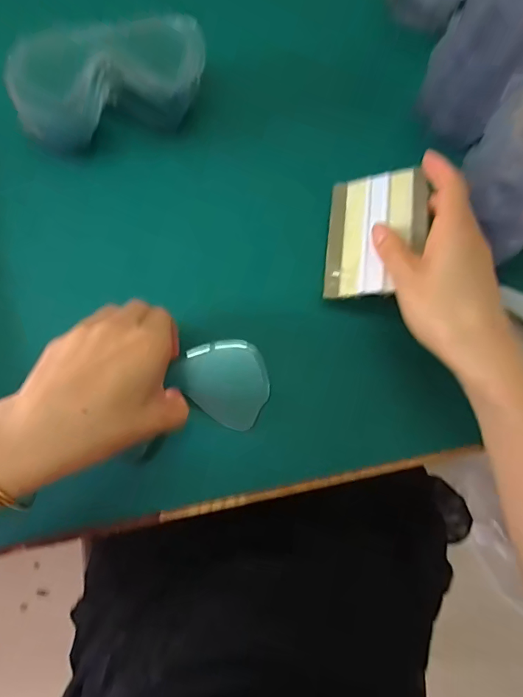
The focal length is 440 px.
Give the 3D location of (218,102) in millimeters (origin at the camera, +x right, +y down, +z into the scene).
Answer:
(-46, -262, 465)

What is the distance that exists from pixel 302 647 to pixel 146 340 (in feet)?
1.17

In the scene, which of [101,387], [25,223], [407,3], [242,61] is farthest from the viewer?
[242,61]

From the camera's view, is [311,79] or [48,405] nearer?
[48,405]

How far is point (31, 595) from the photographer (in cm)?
92.0

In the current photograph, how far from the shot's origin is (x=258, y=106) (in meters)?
0.48

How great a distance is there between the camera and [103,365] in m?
0.25

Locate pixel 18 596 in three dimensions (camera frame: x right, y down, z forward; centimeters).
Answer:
(-51.1, 52.1, 91.5)

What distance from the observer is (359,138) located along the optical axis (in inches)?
19.65

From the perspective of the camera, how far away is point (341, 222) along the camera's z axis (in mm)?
351

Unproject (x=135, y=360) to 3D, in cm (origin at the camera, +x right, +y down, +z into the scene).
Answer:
(-7.4, 0.7, 25.6)

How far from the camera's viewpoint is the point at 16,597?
91.5 centimetres

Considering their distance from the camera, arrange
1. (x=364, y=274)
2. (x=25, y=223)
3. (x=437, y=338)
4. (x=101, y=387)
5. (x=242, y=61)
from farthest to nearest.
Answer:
(x=242, y=61) > (x=25, y=223) > (x=364, y=274) > (x=437, y=338) > (x=101, y=387)

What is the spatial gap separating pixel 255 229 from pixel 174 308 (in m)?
0.14

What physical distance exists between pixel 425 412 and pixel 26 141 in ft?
1.35

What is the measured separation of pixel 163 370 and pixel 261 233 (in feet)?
0.96

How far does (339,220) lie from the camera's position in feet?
1.15

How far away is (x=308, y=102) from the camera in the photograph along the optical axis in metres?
0.49

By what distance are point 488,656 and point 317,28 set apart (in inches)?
31.90

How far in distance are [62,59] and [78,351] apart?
0.24 m

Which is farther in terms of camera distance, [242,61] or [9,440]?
[242,61]

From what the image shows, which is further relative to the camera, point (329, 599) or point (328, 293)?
point (329, 599)

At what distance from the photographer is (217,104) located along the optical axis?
0.47 meters
